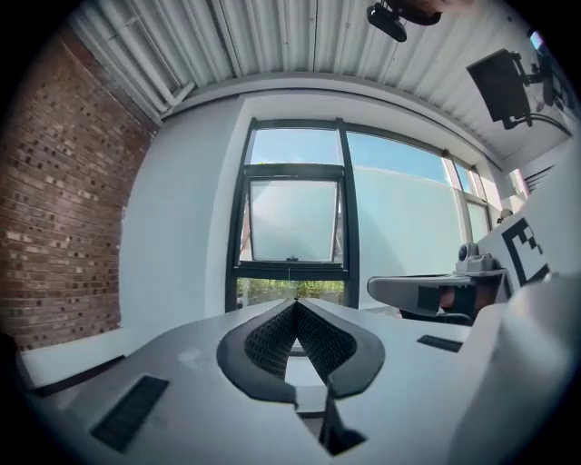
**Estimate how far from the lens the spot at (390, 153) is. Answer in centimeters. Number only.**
119.2

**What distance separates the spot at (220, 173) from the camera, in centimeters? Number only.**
81.5

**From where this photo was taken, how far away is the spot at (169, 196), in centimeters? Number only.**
81.4

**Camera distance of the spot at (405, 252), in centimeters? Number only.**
103.2

